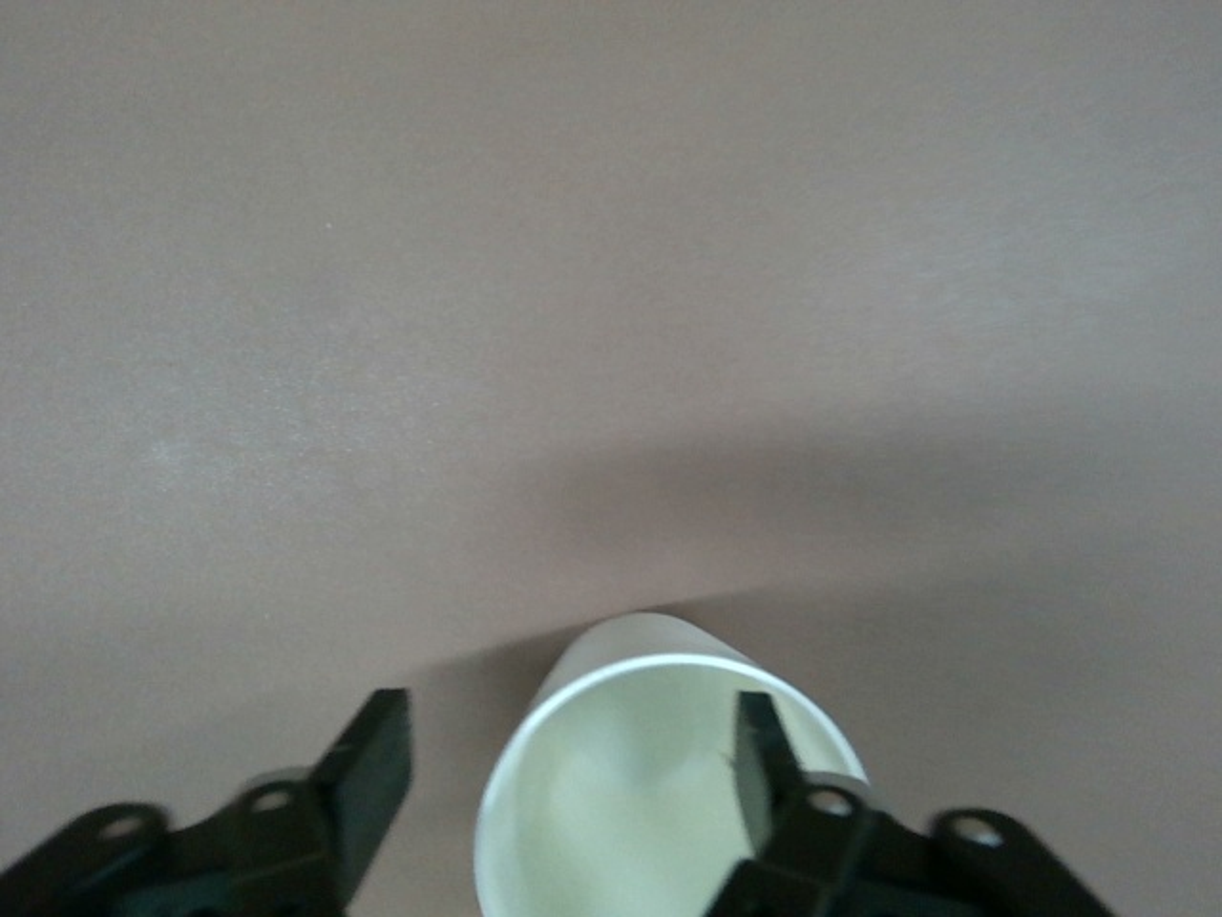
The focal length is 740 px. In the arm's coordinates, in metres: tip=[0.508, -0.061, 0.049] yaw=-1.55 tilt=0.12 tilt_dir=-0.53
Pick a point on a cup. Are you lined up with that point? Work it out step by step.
Cup: at (608, 810)
Where the gripper would land: (571, 678)
Offset right in the image ≈ 0.009 m
Offset up in the image ≈ -0.034 m
Image right, in the arm's axes = (cos(yaw), sin(yaw)) = (cos(-1.55), sin(-1.55)) = (0.021, -1.000)
Image up, in the arm's axes = (-sin(yaw), cos(yaw)) = (1.000, 0.021)
Move = offset right × image right + offset up × image up = 0.009 × (0.021, -1.000) + (-0.034) × (1.000, 0.021) = (-0.034, -0.010) m
Goal = tip + move = (0.508, -0.061) + (-0.034, -0.010) = (0.474, -0.071) m
Distance to move = √((-0.034)² + (-0.010)²) = 0.035 m
Lined up (within 0.02 m)? 0.035 ≥ 0.02, so no
